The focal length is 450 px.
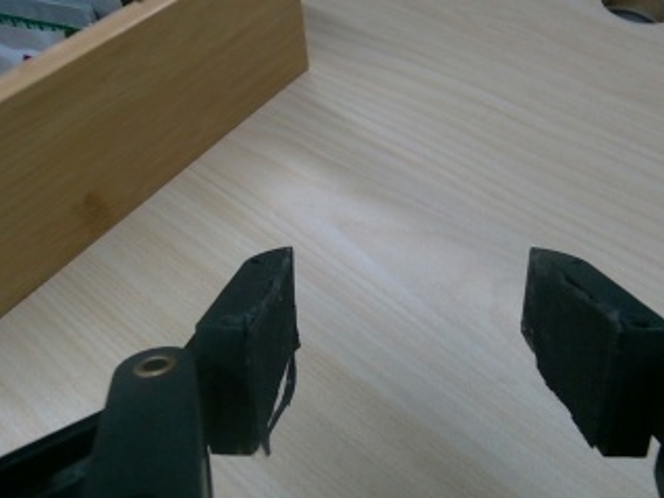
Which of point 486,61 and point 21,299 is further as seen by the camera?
point 486,61

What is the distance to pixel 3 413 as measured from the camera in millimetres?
175

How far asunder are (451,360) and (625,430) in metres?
0.106

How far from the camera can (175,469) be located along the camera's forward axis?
0.050 meters

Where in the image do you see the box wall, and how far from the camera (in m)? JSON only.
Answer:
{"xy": [88, 156], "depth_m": 0.190}

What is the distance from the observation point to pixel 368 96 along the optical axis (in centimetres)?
26.0

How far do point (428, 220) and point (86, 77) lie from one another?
0.149m

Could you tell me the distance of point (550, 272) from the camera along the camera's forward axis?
85 mm

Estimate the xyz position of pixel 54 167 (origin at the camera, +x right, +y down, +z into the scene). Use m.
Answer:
(-0.106, -0.031, 0.182)

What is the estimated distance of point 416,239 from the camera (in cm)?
20.5

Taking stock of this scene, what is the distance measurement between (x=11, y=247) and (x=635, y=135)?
300 mm

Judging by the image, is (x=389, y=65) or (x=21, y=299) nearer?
(x=21, y=299)

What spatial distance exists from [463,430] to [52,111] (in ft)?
0.617

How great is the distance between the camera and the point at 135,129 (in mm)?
202

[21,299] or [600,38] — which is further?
[600,38]

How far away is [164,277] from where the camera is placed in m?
0.202

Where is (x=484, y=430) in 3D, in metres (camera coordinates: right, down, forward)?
(0.055, 0.066, 0.159)

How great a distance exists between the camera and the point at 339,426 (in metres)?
0.164
